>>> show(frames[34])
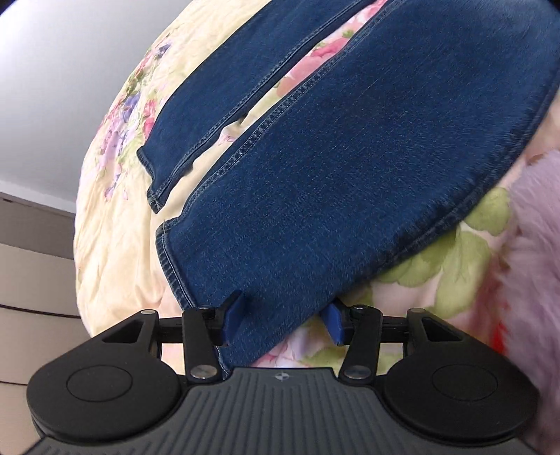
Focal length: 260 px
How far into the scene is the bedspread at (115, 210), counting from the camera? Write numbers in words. thirty-nine centimetres
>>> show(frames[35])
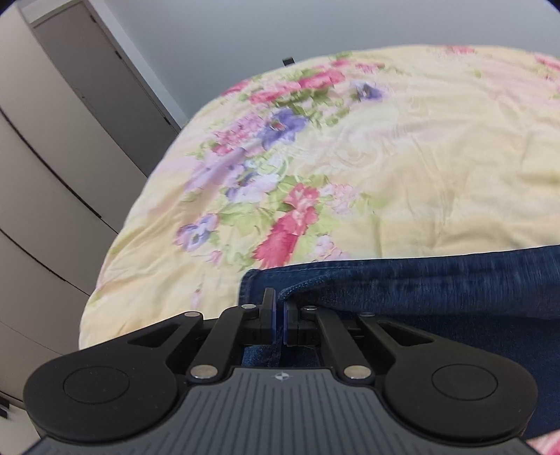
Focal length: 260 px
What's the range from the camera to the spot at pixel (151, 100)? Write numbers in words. two hundred one centimetres
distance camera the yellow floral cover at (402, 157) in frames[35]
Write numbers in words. twenty-nine centimetres
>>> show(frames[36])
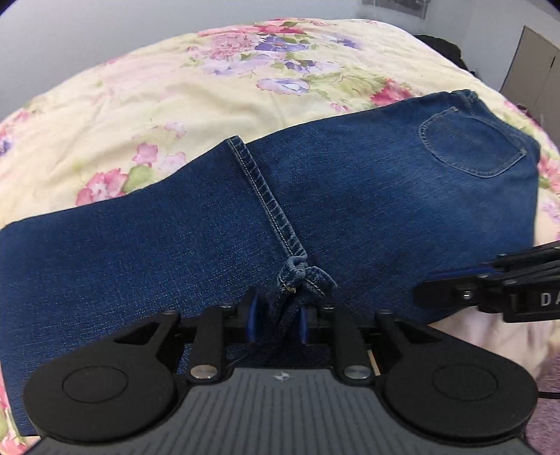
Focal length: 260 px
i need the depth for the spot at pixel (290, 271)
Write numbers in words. seventeen centimetres
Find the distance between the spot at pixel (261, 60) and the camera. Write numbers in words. thirty-eight centimetres
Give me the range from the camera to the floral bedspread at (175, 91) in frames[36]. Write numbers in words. thirty-two centimetres
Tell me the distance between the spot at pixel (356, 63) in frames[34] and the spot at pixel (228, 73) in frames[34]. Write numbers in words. eighteen centimetres
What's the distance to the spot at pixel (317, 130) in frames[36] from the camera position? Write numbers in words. twenty-seven centimetres
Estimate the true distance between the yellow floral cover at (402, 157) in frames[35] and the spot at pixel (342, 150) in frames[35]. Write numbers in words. nine centimetres
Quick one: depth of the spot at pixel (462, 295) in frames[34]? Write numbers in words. ten centimetres
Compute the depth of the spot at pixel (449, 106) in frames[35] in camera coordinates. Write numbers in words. thirty-two centimetres
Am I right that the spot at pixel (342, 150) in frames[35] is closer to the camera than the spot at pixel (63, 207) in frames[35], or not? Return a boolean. true
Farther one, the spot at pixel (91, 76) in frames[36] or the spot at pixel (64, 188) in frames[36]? the spot at pixel (91, 76) in frames[36]
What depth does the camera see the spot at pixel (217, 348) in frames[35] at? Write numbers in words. seven centimetres
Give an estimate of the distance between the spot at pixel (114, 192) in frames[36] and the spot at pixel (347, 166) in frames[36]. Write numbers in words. twenty-three centimetres
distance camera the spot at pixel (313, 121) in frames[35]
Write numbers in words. forty-two centimetres
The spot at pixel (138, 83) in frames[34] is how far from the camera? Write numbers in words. fifty-five centimetres
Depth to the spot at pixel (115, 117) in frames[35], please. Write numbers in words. one hundred sixty-nine centimetres
